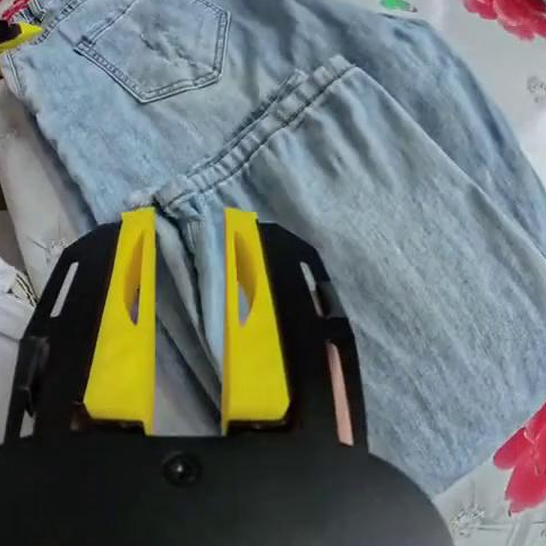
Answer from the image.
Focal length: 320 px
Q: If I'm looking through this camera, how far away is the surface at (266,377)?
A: 7.2 cm
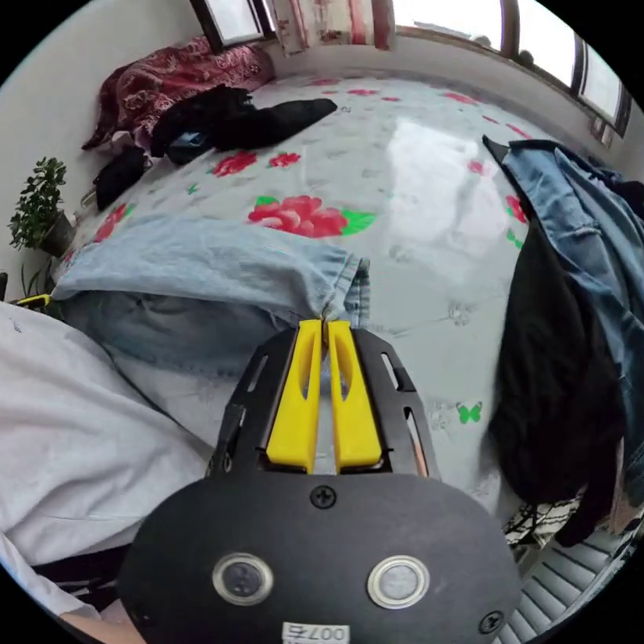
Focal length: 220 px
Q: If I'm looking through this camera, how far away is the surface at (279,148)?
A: 59.5 cm
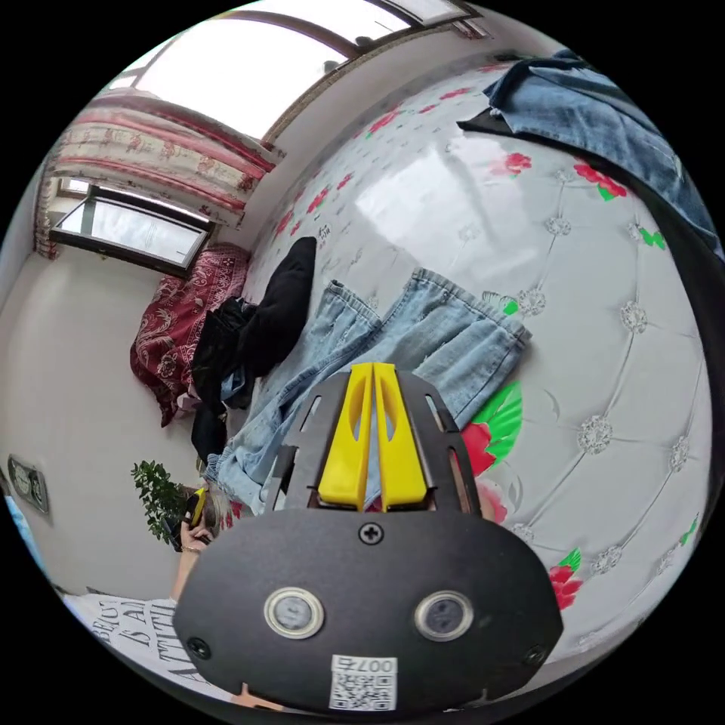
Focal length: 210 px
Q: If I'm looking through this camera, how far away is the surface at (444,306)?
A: 29.3 cm
